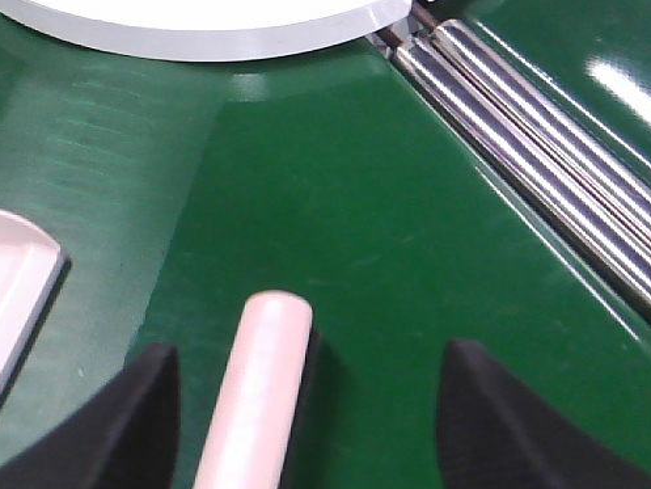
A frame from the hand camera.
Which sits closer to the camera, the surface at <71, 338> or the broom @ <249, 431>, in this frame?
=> the broom @ <249, 431>
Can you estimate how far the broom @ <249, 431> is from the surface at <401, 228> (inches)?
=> 7in
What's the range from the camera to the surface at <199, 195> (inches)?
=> 18in
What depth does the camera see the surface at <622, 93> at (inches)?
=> 21in
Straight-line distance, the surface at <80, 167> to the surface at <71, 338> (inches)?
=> 5in
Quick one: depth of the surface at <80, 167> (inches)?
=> 18in
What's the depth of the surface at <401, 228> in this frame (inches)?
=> 17in
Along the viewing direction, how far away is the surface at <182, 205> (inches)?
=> 18in
